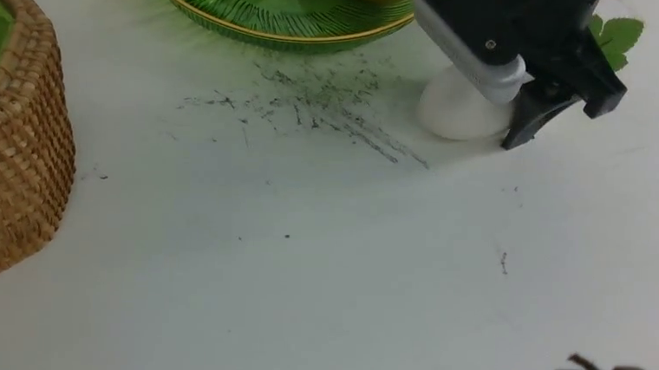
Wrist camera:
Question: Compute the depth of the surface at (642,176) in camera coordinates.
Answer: Around 59.5 centimeters.

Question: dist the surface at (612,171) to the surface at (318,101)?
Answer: They're about 22.4 centimeters apart.

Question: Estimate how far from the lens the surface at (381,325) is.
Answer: 46.9 centimeters.

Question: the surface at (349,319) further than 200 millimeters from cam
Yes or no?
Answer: Yes

